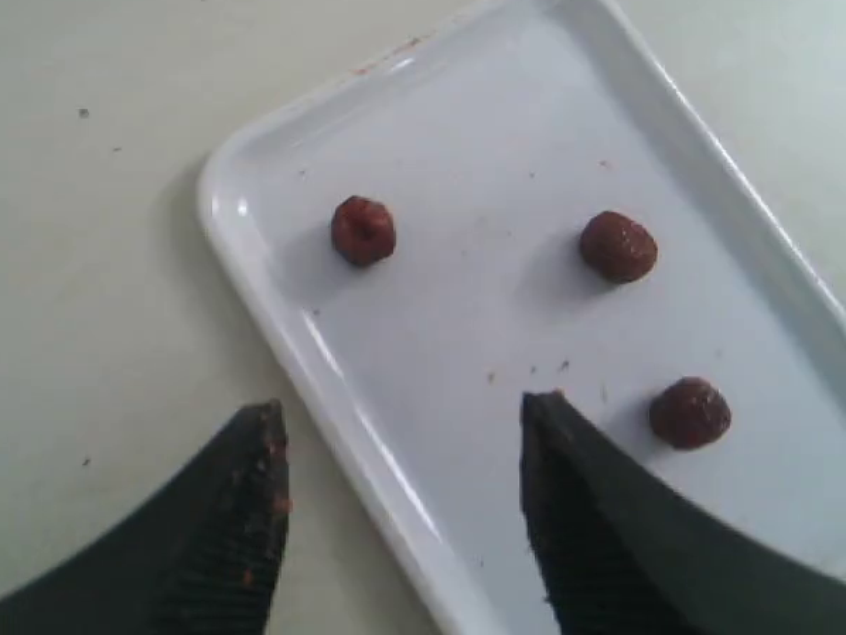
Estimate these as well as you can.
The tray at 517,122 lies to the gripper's right.
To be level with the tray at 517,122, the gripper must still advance 20.2cm.
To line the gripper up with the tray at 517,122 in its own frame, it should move 5.3cm to the right and 2.4cm up.
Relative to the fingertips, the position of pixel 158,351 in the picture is higher.
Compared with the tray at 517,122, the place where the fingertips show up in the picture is lower.
